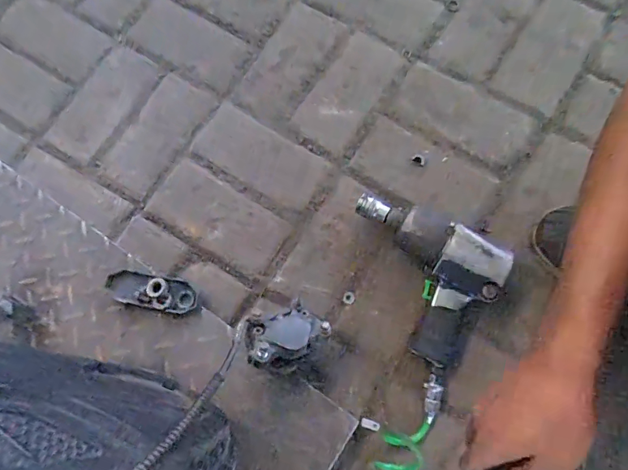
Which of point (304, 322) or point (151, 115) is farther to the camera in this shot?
point (151, 115)

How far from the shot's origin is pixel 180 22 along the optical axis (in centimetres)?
66.2

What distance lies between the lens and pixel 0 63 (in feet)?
2.140

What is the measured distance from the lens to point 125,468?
1.049ft

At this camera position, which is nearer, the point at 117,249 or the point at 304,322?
the point at 304,322

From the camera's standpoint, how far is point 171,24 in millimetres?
660

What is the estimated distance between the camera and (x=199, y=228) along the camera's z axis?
23.16 inches

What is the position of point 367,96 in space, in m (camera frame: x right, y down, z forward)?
(0.080, -0.209, 0.616)

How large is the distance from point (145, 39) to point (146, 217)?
292 millimetres

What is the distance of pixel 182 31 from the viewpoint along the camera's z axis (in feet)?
2.151

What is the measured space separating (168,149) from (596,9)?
66.3cm

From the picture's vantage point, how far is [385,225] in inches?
22.16

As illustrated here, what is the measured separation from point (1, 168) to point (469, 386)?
73.3 centimetres

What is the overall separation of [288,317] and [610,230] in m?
0.338

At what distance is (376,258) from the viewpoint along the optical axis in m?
0.569

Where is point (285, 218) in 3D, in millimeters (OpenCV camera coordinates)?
(-40, -23, 589)

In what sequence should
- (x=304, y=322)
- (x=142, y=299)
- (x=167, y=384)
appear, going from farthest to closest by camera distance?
1. (x=142, y=299)
2. (x=304, y=322)
3. (x=167, y=384)

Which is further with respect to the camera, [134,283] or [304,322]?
[134,283]

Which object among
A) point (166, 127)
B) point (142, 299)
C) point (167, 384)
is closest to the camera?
point (167, 384)

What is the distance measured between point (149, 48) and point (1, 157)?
0.279 m

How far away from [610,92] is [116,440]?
749mm

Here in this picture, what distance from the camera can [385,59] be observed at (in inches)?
24.75

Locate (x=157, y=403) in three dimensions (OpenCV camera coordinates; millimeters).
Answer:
(-152, 163, 397)
